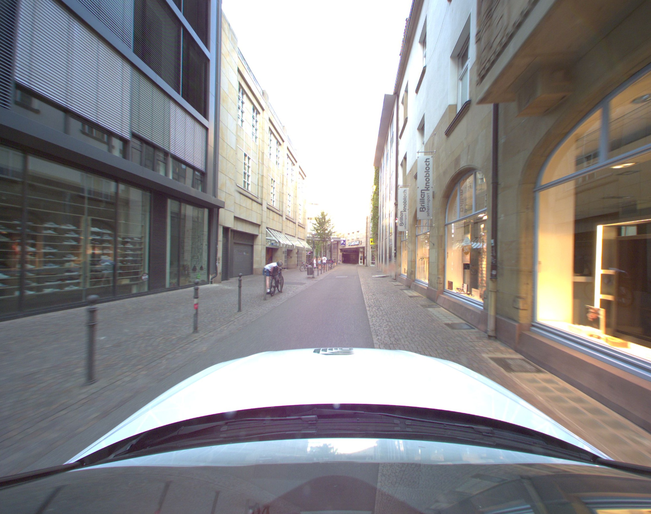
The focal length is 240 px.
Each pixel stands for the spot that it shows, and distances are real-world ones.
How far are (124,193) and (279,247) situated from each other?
16193 mm

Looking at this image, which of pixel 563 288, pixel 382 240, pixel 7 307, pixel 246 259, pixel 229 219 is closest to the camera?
pixel 563 288

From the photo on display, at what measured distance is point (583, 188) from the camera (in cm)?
552

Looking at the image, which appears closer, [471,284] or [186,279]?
[471,284]

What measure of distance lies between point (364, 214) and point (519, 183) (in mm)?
37259

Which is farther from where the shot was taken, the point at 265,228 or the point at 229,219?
the point at 265,228

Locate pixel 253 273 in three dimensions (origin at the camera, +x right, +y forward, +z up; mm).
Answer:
(-6008, 19019, -1359)

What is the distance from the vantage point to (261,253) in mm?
19035

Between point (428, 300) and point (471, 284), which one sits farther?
point (428, 300)

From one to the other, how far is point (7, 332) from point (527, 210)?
932 cm

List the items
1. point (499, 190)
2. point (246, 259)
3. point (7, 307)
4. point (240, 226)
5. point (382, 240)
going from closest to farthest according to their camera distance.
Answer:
point (499, 190)
point (7, 307)
point (240, 226)
point (246, 259)
point (382, 240)

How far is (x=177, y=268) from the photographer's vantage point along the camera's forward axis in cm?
1251

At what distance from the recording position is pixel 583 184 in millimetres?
5229

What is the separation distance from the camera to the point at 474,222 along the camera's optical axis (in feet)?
21.6

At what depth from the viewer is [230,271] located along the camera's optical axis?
15.2m

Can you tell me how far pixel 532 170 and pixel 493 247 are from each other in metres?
1.35

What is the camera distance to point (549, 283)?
12.8ft

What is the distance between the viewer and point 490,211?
448 cm

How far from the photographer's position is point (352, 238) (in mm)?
45978

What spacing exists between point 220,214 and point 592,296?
14.1 m

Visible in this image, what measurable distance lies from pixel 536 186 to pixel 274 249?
880 inches

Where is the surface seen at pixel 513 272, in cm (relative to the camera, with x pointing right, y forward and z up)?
(300, 398, -28)

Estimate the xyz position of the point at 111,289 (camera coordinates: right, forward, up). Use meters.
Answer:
(-7.93, 8.82, -1.21)
